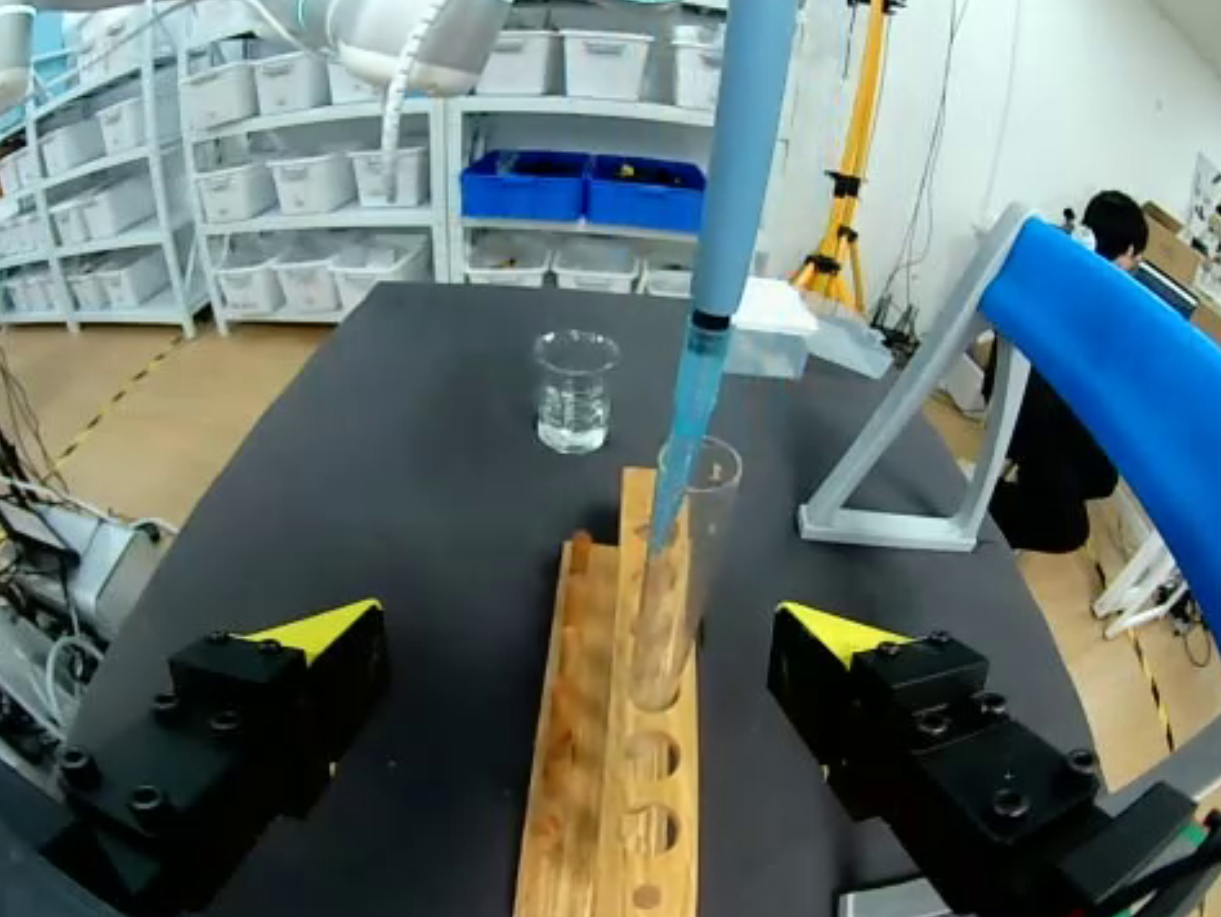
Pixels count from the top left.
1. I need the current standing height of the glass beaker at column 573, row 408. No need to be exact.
8 cm
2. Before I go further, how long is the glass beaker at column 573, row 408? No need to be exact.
10 cm
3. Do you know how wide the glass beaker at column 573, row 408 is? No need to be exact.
5 cm
